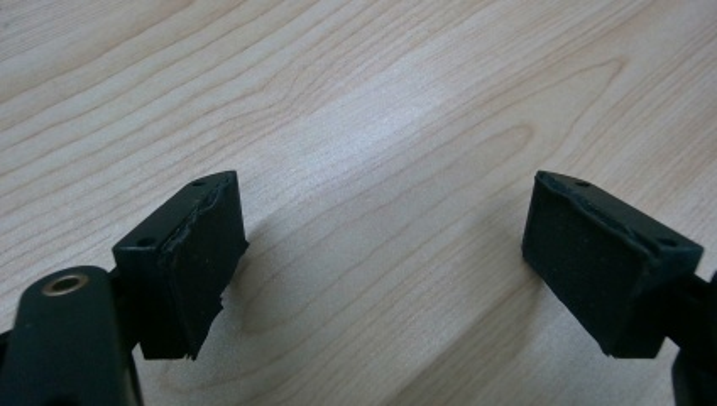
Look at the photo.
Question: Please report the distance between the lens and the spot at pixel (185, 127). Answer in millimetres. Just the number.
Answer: 119

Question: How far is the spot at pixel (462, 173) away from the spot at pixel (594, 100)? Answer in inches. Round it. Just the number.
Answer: 2

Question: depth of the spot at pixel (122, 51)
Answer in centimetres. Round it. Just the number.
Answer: 13

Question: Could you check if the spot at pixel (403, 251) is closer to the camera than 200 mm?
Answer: Yes

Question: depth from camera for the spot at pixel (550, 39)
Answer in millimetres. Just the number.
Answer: 135

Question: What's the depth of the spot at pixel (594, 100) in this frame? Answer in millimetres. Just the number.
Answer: 124

